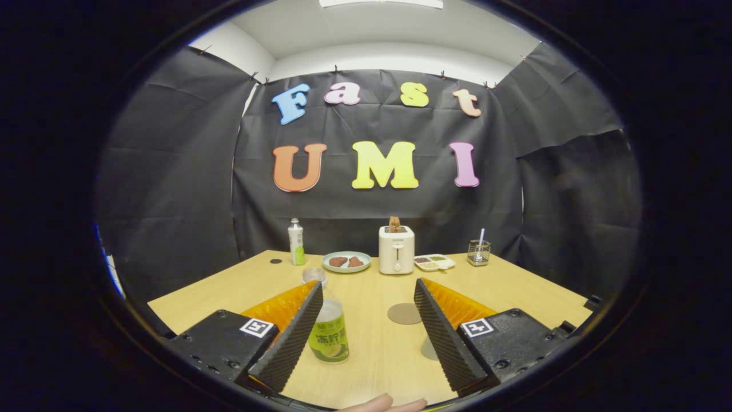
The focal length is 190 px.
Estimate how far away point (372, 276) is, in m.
0.59
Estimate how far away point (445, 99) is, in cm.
95.6
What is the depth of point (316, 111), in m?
0.94
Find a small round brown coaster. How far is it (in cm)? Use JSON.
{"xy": [402, 313], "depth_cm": 35.3}
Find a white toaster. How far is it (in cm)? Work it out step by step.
Location: (395, 242)
Endpoints: (379, 250), (414, 250)
Apparent size = 414 - 379 = 35 px
True size: about 11.7 cm
Depth = focal length * true size / apparent size = 190 * 11.7 / 35 = 63.5 cm
